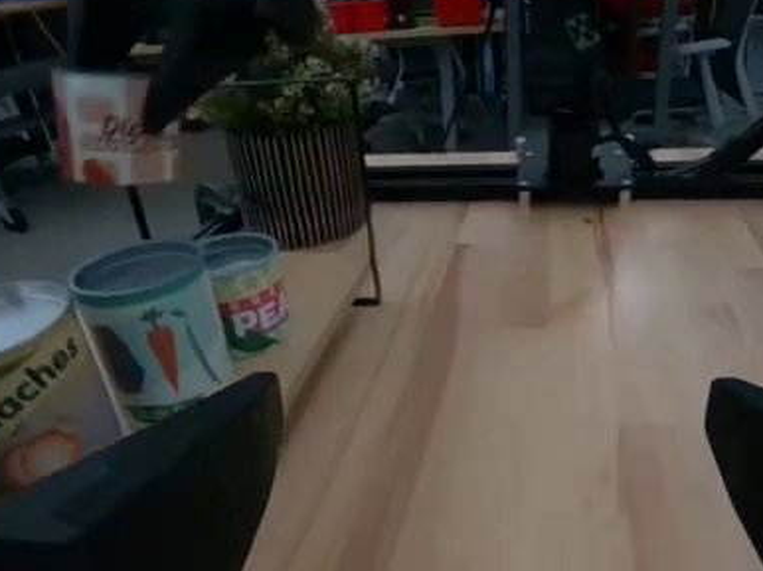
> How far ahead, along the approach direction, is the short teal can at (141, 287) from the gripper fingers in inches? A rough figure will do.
7
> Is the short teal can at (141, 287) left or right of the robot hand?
left
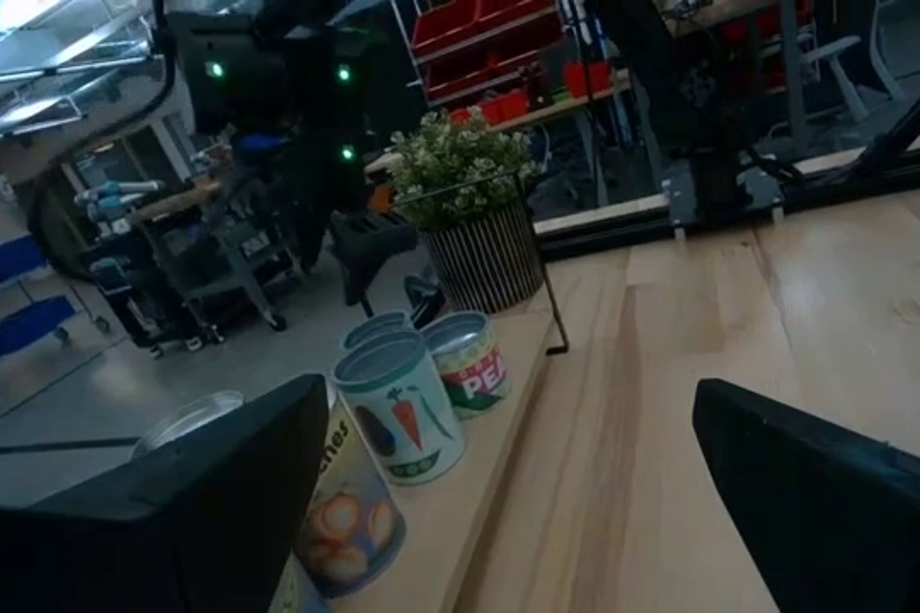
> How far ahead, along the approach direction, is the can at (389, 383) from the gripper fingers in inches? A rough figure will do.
8
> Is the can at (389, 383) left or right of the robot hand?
left
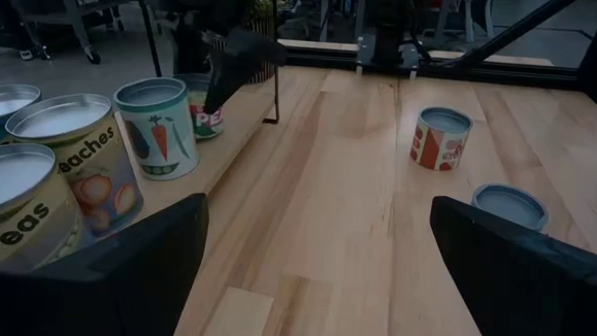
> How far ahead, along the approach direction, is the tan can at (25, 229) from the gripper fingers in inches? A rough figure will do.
2
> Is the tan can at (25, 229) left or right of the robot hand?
left
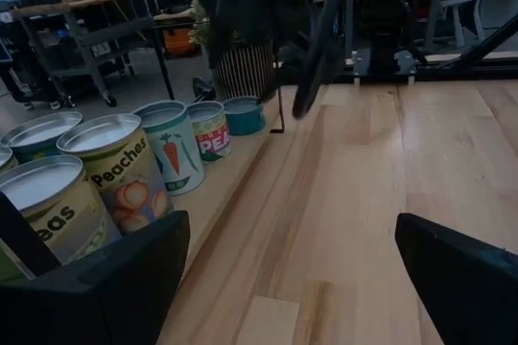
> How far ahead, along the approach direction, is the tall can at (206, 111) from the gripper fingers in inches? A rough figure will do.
11
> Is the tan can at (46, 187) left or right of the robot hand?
left
